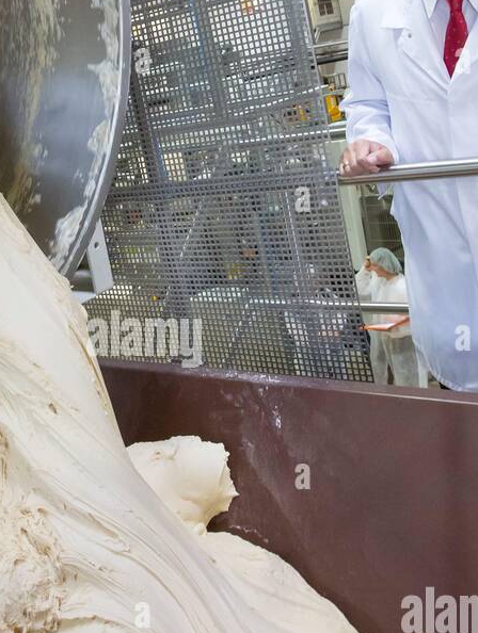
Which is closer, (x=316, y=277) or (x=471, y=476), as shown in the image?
(x=471, y=476)

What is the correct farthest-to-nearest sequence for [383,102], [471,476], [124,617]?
[383,102]
[471,476]
[124,617]

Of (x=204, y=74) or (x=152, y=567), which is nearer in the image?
(x=152, y=567)

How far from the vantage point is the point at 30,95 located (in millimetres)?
1505

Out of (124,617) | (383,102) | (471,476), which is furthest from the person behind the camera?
(383,102)

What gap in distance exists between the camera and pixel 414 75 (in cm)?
200

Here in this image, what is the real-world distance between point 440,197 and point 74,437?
1036 mm

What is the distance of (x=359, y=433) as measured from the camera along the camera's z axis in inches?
57.4

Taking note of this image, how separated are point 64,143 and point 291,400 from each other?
0.52 m

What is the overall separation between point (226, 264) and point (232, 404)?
0.38m

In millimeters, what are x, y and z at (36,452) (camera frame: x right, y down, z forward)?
(-247, 166, 1170)

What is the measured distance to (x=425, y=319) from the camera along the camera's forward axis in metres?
2.05

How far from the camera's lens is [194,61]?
1859 millimetres

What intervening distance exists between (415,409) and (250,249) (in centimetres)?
58

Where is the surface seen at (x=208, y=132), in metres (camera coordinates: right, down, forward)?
(-0.06, -0.34, 1.87)

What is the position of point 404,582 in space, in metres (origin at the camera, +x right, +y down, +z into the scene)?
(0.24, 0.38, 1.41)

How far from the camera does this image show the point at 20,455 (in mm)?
1166

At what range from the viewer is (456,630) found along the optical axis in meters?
1.35

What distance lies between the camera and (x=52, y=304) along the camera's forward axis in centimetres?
127

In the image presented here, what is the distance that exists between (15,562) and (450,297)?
1.18 metres

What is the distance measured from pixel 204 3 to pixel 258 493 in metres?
0.90

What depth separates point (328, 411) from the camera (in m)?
1.49
